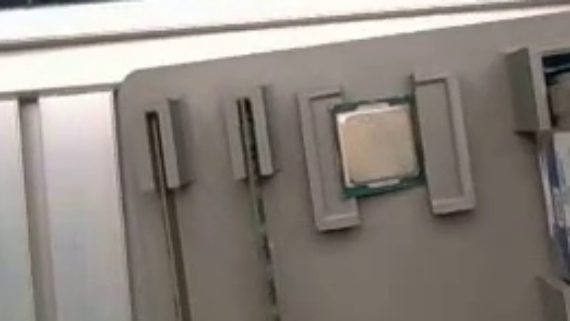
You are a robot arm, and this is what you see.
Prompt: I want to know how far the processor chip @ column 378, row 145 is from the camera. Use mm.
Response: 353 millimeters

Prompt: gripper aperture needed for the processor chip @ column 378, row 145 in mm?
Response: 33 millimeters

